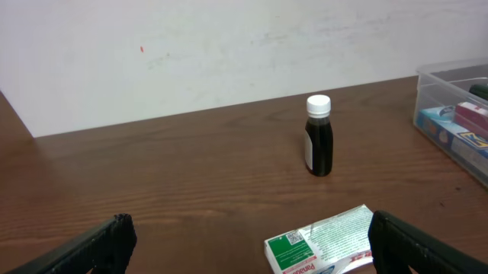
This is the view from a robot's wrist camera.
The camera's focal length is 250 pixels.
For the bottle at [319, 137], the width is 1.4 in.
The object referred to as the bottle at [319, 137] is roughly 4.6 in long.
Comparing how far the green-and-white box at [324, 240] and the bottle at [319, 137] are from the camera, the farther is the bottle.
